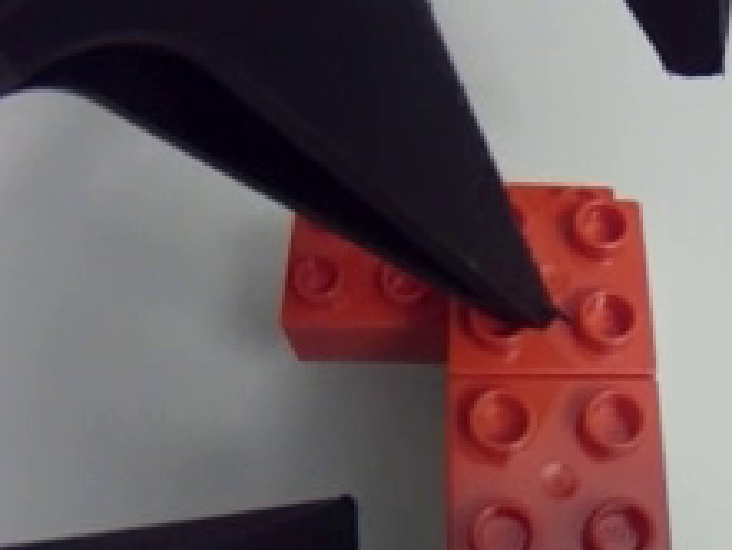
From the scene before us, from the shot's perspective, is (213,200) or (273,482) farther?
(213,200)

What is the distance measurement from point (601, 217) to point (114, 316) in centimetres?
15.2

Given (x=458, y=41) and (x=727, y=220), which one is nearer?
(x=727, y=220)

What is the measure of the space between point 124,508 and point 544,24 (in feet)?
0.655

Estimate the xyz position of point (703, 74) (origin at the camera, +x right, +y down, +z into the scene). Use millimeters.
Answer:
(60, -38, 125)

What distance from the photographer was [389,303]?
0.136m

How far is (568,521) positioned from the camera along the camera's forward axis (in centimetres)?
10.0

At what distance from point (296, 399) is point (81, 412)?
6.6cm

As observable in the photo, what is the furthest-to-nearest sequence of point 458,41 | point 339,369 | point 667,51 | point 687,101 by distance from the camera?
1. point 458,41
2. point 687,101
3. point 339,369
4. point 667,51

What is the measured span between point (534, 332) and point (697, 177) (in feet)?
0.413

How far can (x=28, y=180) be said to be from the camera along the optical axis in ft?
0.823

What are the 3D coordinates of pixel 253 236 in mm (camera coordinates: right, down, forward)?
(-34, -11, 221)

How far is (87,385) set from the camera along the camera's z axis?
0.208 m

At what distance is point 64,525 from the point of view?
0.191m

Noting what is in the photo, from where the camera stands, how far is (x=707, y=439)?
17.0cm

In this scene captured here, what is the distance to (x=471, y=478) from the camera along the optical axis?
0.105 metres

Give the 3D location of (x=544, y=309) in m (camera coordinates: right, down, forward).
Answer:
(0.025, 0.005, 0.103)

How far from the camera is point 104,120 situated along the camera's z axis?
0.839 ft

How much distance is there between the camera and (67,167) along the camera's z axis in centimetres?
24.9

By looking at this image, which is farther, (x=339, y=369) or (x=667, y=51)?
(x=339, y=369)

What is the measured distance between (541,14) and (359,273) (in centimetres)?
15.1

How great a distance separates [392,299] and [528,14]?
0.155 m

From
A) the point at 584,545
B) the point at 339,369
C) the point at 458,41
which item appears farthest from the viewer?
the point at 458,41
